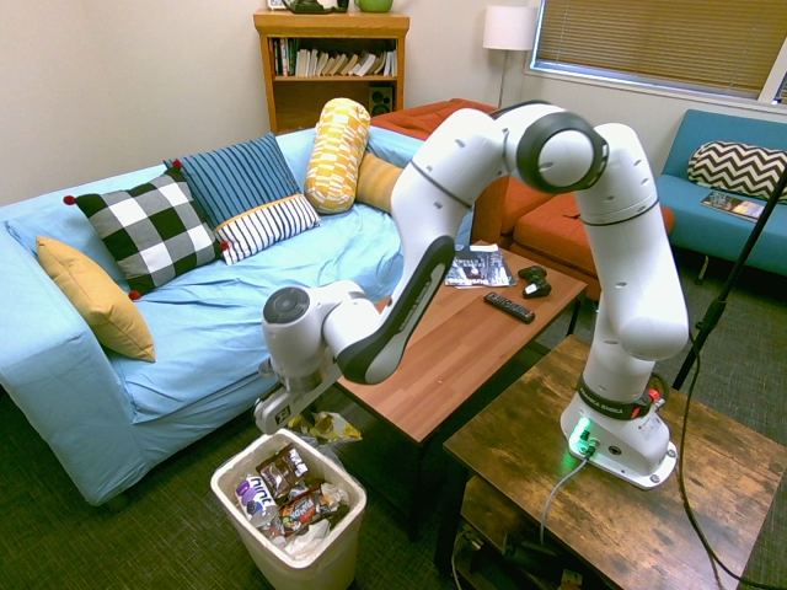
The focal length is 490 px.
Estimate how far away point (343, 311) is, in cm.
75.7
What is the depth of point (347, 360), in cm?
71.2
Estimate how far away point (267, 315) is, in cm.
72.1
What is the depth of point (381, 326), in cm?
70.6
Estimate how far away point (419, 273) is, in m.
0.681
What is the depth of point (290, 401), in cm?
83.8
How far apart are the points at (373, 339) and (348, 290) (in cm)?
12.0
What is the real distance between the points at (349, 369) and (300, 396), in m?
0.186
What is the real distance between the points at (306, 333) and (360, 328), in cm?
8.0
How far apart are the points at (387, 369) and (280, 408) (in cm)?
21.6
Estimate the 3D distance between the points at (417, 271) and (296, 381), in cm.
27.7
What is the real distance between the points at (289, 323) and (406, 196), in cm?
24.7
